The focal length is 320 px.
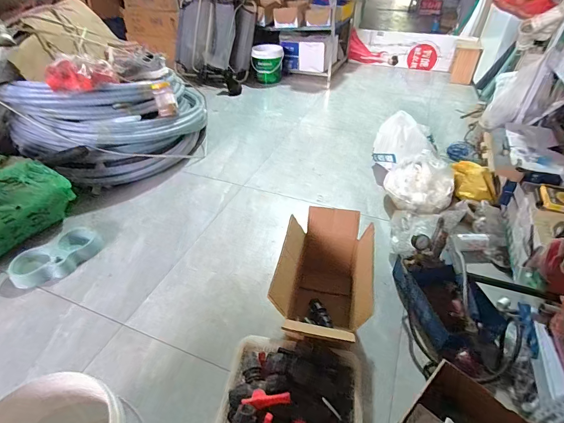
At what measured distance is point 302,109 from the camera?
245.8 centimetres

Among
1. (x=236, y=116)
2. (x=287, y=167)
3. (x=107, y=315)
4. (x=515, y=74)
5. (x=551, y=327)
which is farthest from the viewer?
(x=236, y=116)

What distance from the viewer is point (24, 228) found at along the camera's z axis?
1.190 metres

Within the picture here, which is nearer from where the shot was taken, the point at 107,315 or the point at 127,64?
the point at 107,315

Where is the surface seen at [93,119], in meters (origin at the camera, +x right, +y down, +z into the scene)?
(-0.885, -0.433, 1.486)

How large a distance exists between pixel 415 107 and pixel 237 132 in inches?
52.26

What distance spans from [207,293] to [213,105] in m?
1.777

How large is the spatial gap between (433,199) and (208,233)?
940 mm

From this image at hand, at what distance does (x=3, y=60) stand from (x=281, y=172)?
1417 mm

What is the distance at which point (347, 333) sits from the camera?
728 mm

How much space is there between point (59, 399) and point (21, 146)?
1.348 m

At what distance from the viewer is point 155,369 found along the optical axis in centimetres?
88.5

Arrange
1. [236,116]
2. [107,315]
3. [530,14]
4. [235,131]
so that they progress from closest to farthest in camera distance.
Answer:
1. [107,315]
2. [530,14]
3. [235,131]
4. [236,116]

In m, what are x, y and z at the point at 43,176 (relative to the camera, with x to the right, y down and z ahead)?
(-0.954, -0.141, 1.265)

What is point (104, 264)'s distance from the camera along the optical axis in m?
1.182

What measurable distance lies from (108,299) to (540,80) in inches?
71.37

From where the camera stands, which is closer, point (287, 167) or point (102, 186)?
point (102, 186)

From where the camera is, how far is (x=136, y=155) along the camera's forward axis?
1604 mm

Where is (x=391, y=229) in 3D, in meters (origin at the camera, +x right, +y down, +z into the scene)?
(0.458, 0.075, 1.323)

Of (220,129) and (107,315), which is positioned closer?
(107,315)

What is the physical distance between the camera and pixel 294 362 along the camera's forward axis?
74.2 cm

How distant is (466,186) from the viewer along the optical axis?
140.1 centimetres

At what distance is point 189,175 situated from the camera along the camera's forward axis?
1691mm
